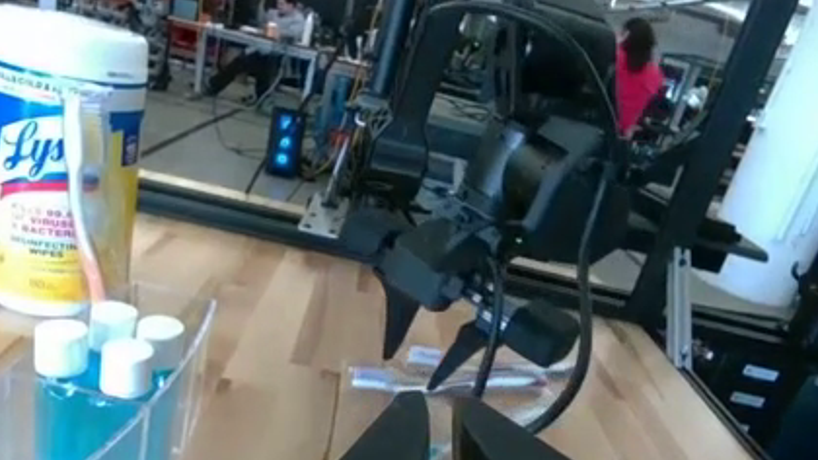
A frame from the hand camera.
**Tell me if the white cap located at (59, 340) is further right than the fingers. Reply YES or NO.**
NO

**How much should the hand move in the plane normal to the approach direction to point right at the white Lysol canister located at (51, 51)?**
Go 229 mm to the left and 75 mm up.

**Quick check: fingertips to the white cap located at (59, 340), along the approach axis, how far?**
177 mm from the fingertips.

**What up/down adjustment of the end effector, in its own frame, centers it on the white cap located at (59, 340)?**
In the tool frame, the vertical correction needed to align with the white cap located at (59, 340) is 59 mm down.

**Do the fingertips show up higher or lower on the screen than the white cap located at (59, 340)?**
The fingertips are lower in the shot.

